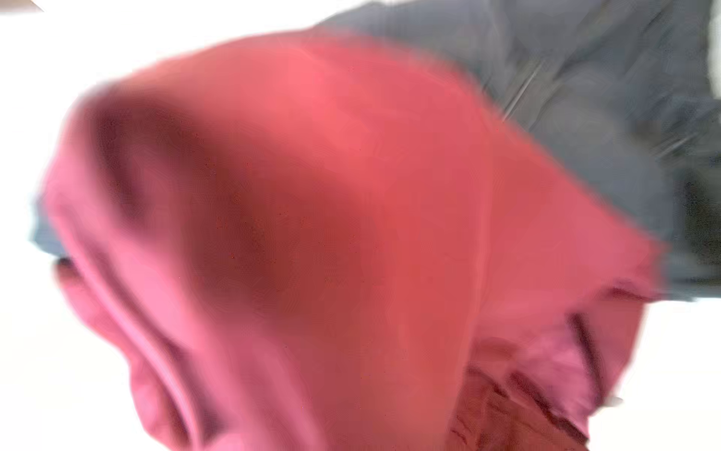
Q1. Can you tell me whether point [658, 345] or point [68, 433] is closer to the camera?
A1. Point [658, 345].

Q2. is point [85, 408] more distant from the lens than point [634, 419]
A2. Yes.

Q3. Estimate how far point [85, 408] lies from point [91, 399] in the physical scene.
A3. 0.4 inches.

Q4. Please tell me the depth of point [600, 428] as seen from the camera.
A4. 8.2 inches.

